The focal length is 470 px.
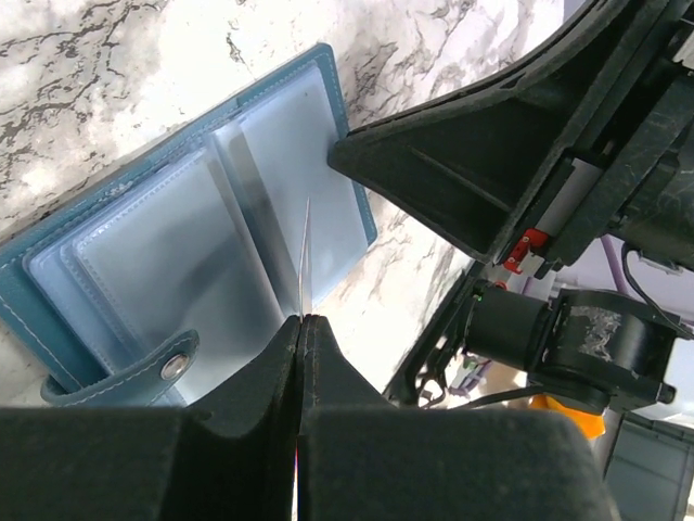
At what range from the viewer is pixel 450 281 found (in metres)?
0.39

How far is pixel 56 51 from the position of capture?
119mm

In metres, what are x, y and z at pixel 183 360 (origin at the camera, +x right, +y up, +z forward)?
(-0.048, -0.029, 0.135)

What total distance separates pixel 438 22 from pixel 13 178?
240mm

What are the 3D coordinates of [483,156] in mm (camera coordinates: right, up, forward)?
(51, 39, 181)

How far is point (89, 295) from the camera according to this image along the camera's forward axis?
129 millimetres

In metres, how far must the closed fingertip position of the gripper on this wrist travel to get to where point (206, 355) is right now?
0.05

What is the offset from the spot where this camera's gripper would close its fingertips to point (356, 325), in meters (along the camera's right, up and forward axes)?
(0.019, -0.018, 0.132)

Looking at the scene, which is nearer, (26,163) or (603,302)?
(26,163)

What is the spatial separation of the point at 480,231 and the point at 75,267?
0.14 m

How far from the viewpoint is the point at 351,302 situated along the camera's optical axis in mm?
271

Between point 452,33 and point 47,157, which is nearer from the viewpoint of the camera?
point 47,157

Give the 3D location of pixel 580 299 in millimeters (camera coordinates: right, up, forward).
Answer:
(173, -29, 356)

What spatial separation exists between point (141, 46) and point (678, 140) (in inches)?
6.60

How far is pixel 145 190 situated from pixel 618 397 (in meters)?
0.34

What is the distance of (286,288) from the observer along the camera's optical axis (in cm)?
20.7

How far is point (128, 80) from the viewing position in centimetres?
13.6

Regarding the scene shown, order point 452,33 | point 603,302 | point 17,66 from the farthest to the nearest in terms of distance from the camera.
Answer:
point 603,302
point 452,33
point 17,66

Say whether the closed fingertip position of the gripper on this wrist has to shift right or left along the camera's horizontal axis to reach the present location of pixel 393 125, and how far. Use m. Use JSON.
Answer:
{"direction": "right", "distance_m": 0.032}

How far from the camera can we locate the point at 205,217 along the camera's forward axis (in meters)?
0.16

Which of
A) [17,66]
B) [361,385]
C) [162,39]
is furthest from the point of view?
[162,39]

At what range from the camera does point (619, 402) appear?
13.28 inches

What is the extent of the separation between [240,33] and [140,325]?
0.11 m

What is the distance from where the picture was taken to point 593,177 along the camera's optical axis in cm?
15.9

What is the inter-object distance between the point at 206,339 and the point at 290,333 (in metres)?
0.06

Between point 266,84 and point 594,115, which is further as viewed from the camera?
point 266,84

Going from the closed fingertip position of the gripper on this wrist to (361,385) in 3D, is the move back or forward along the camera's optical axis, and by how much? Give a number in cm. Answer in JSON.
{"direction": "back", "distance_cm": 6.1}
